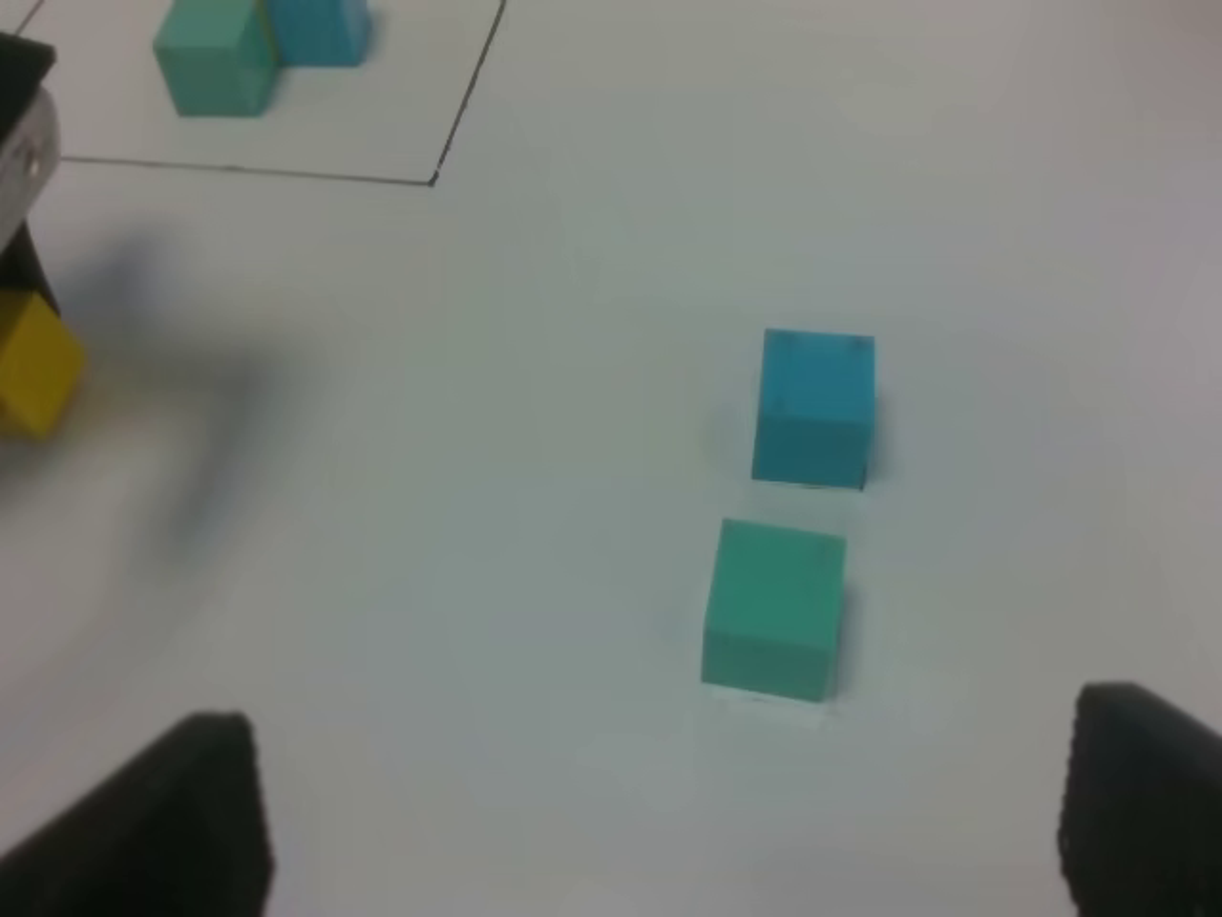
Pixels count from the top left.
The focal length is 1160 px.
If a pointer moved straight across the picture from right to left, would it pass the blue block located at (816,386) before the yellow cube located at (41,352)?

Yes.

If you scanned the image starting at its left edge, which would you reach last, the blue block located at (816,386) or the yellow cube located at (41,352)?

The blue block.

If you rotated this photo by 180 degrees, would the blue block located at (816,386) be the higher of the two, compared with the teal-green cube located at (778,577)?

No.

A scan reads the image's pixels row by row starting from the top. Which does it reach first, the teal-green cube located at (778,577) or the yellow cube located at (41,352)?

The yellow cube.

